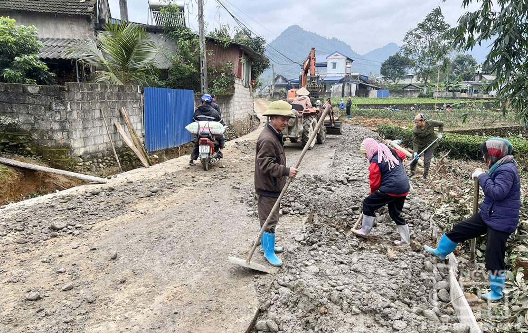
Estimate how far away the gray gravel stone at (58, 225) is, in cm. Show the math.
Opposite edges: (50, 225), (67, 225)
Real size ≈ 22.8 cm
Size in the image = 67 − 50 = 17 px
Focal length ≈ 330 px
Distance = focal length × real size ÷ size in the image = 330 × 22.8 ÷ 17 = 442.6 cm
